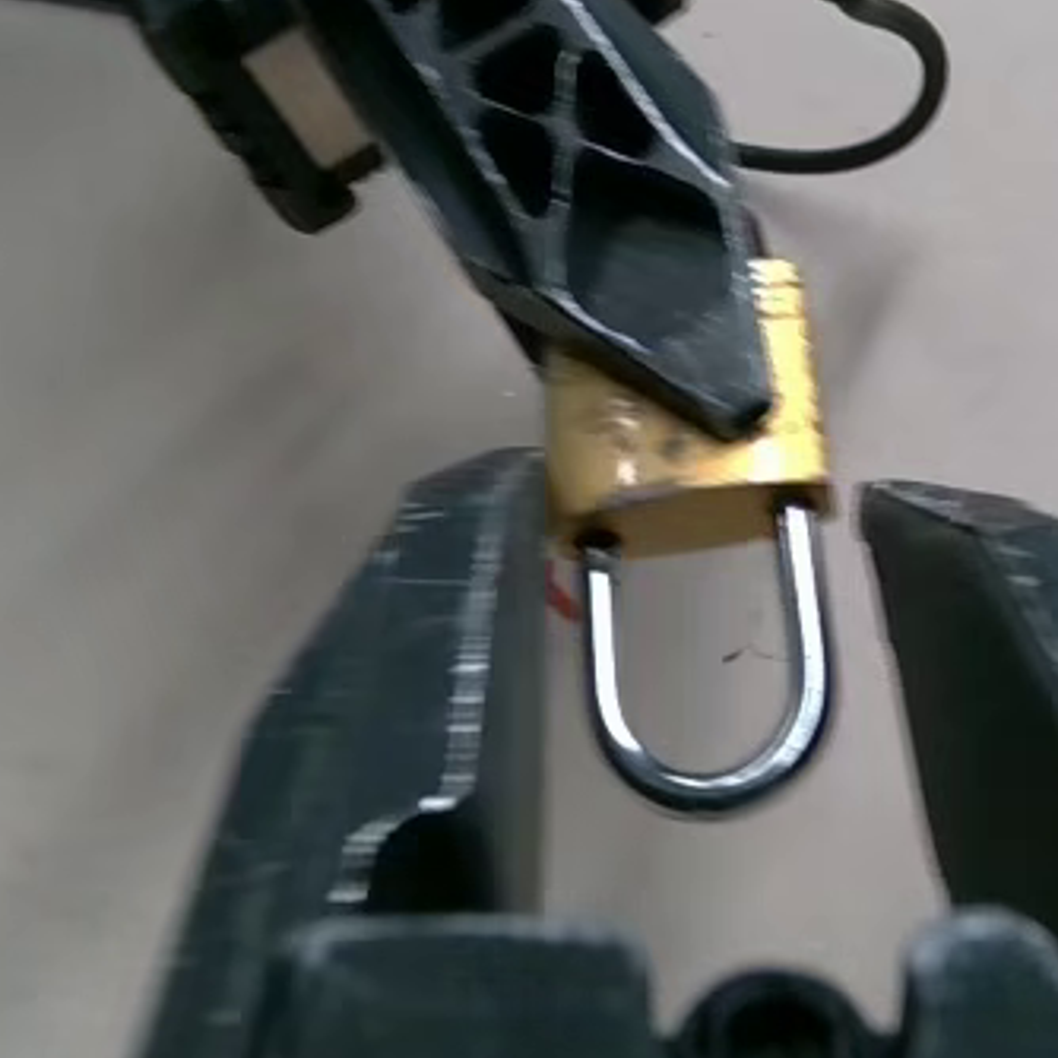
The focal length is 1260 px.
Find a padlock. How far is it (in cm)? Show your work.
Pixel: (641, 483)
Endpoints: (577, 560), (815, 526)
Apparent size = √((815 - 577)² + (560 - 526)²) = 240 px
True size ≈ 2.1 cm
Distance = focal length · true size / apparent size = 1260 · 2.1 / 240 = 11.0 cm
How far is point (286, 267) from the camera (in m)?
0.238
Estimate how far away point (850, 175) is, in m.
0.290
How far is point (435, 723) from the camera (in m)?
0.069
